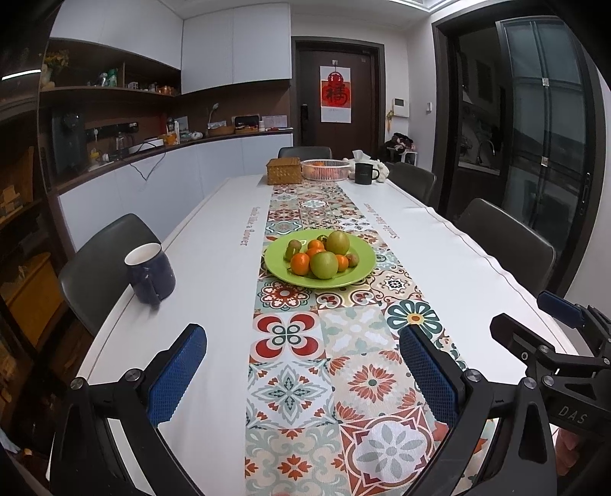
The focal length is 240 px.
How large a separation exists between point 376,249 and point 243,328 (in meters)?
0.337

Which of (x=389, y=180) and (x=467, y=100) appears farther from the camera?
(x=467, y=100)

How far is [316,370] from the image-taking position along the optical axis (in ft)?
0.866

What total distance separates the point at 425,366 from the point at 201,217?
77.0 centimetres

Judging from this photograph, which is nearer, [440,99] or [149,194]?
[149,194]

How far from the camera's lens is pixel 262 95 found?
6.086 feet

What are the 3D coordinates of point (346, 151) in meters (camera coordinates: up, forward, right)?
(1.202, 2.393, 0.482)

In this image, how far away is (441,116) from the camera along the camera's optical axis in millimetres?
1476

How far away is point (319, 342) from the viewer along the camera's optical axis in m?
0.302

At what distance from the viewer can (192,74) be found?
1429mm

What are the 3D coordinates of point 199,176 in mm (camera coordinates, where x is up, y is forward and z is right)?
(764, 1909, -943)

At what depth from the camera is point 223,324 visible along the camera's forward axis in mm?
330

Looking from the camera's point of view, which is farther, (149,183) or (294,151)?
(294,151)

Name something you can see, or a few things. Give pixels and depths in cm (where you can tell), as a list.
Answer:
- wicker box [285, 171]: 100.5 cm
- white wire basket [325, 169]
- black mug [365, 173]: 100.4 cm
- dark blue mug [150, 272]: 33.4 cm
- green plate [363, 263]: 43.7 cm

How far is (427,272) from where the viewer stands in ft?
1.414

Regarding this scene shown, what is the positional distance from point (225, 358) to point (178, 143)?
74.71 inches

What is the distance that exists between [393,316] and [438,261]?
0.754 feet

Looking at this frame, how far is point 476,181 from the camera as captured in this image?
179.7cm
